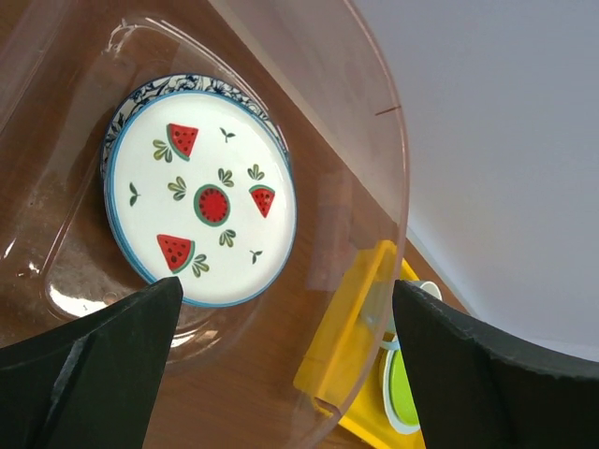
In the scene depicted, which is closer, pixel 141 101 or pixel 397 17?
pixel 141 101

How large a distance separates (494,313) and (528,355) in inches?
36.54

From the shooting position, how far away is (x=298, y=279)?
485 mm

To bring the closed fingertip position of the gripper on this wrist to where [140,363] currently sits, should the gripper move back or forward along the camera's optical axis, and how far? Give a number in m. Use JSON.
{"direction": "back", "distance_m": 0.036}

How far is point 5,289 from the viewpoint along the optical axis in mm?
277

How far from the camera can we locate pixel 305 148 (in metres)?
0.501

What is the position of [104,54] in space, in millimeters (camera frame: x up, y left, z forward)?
(160, 186, 334)

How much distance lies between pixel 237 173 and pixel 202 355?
0.646 feet

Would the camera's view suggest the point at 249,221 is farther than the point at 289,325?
No

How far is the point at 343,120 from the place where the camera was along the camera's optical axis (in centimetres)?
43.0

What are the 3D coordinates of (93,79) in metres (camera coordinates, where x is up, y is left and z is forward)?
(0.135, 0.192, 0.327)

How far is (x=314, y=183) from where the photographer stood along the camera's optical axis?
1.675ft

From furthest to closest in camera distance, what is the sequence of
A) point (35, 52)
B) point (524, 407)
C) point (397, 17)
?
point (397, 17) → point (35, 52) → point (524, 407)

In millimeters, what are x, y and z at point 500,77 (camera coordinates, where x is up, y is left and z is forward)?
(165, -214, 397)

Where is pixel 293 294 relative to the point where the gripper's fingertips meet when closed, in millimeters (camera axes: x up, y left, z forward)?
(-63, 8, 331)

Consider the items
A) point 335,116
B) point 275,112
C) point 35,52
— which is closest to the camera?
point 35,52

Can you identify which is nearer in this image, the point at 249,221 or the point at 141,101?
the point at 141,101

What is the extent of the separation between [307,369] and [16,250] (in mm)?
332

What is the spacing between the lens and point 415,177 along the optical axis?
1.929ft

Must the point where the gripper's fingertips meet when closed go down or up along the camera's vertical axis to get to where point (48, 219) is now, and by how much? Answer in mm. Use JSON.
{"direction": "up", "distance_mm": 31}

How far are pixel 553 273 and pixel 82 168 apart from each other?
0.747 meters

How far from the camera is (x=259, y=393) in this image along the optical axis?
1.424ft

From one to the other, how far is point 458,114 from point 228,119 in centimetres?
28.5

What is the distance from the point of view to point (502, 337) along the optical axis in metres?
0.088

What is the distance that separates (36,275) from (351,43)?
355 millimetres

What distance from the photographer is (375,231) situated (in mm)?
391

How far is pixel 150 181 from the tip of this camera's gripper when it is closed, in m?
0.214
